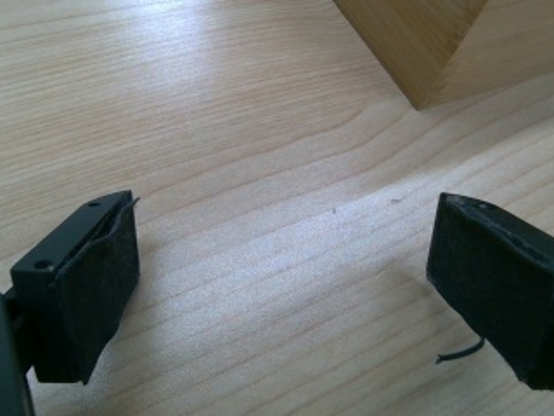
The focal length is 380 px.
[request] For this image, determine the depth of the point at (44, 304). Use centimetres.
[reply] 5.7 centimetres
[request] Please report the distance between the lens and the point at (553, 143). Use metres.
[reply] 0.138 metres
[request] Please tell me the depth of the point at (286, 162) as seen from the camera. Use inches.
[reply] 4.8 inches
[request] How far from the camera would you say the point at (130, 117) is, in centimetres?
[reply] 12.4 centimetres
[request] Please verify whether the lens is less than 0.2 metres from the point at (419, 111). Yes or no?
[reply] yes
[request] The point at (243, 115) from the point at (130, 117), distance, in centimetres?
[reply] 3.8 centimetres
